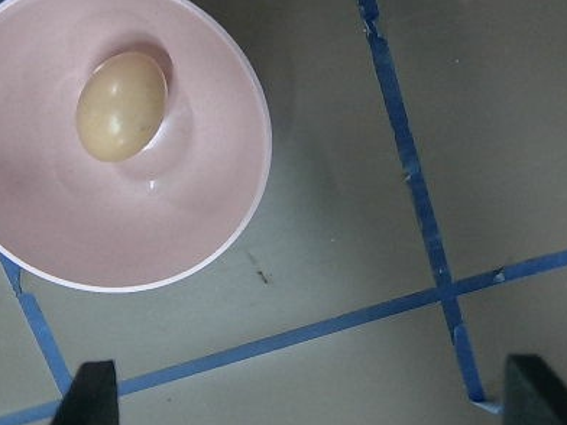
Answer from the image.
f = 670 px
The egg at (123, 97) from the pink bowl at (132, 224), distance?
7.2 cm

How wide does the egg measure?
4.1 cm

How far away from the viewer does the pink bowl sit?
35.5 cm

